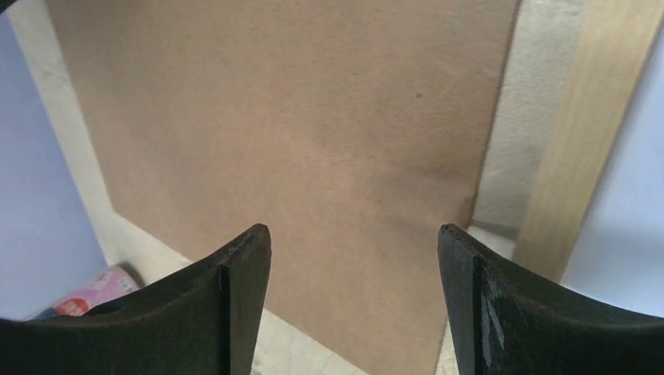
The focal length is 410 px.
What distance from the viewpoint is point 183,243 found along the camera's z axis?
315mm

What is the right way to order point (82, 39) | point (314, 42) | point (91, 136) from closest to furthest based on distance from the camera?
1. point (314, 42)
2. point (82, 39)
3. point (91, 136)

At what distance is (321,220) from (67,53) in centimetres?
23.0

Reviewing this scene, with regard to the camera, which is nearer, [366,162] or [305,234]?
[366,162]

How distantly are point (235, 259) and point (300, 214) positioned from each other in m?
0.102

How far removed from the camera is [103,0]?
24.0 cm

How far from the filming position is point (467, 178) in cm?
14.3

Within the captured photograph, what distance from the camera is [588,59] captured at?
10.5 cm

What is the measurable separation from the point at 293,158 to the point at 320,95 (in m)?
0.038

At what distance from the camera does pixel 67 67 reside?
30.7cm

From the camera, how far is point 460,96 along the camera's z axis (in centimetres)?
13.2

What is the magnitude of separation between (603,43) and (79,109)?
1.140 feet

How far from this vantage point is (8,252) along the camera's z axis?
423mm

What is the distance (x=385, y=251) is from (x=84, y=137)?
285 mm

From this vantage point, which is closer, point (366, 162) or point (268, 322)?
point (366, 162)

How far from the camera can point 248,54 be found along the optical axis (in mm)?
185

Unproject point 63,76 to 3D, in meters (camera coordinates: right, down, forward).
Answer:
(-0.200, -0.083, 0.318)

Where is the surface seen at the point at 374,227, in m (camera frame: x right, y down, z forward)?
(0.019, 0.018, 0.182)

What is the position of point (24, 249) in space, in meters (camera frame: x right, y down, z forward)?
(-0.311, 0.063, 0.432)

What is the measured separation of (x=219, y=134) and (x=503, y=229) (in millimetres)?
153

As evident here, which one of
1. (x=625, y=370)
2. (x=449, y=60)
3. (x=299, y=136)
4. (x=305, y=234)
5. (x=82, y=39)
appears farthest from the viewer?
(x=82, y=39)

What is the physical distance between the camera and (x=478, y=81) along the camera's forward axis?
0.126 meters

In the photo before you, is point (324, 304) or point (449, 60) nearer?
point (449, 60)
